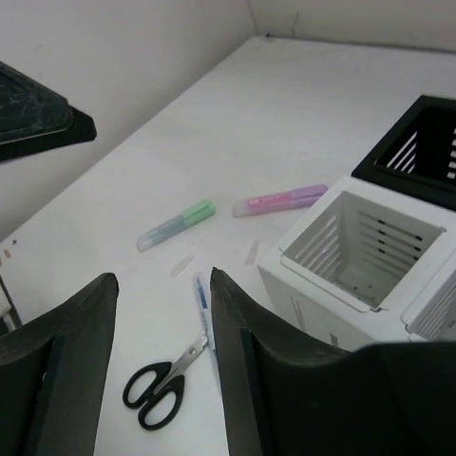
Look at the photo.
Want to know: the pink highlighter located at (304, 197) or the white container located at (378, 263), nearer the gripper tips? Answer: The white container.
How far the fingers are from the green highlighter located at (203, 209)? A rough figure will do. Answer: 36 centimeters.
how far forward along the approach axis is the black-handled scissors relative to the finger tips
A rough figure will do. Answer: 5 centimeters.
